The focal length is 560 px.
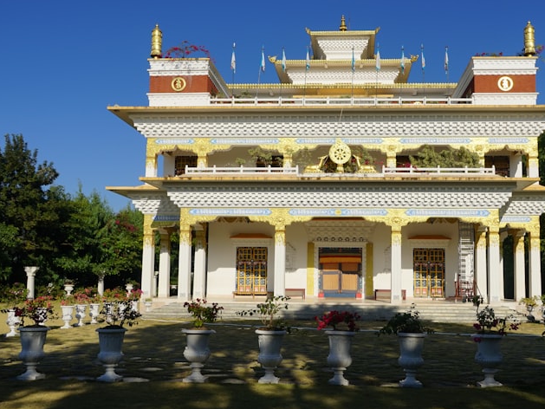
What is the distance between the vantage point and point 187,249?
2242cm

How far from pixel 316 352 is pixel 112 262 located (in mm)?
22966

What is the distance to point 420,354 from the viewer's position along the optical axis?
7.24 meters

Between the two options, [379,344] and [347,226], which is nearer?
[379,344]

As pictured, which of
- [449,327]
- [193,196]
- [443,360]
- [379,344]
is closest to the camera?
[443,360]

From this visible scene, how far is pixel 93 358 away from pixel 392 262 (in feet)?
41.1

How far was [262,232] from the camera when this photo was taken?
24.8 m

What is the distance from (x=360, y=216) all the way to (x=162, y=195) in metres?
8.88

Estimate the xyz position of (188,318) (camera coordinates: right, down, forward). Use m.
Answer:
(-2.82, 3.86, 19.27)

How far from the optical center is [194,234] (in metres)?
23.1

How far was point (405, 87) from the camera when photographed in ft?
90.3

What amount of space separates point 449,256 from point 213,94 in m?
13.2

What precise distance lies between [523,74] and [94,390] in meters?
22.9

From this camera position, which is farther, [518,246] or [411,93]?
[411,93]

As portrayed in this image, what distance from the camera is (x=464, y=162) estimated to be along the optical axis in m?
22.3

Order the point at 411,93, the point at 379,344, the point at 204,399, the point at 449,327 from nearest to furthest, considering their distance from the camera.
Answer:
the point at 204,399
the point at 379,344
the point at 449,327
the point at 411,93

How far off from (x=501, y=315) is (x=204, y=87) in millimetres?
15993

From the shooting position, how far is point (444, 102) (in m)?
25.4

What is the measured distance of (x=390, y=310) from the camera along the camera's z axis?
19.3 m

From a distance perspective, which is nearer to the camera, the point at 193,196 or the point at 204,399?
the point at 204,399

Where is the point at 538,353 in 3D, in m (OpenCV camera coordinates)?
(5.42, 3.03, 10.88)

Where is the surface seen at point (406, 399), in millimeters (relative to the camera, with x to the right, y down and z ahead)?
(1587, 2305, 6452)

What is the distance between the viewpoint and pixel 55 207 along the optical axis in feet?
99.2
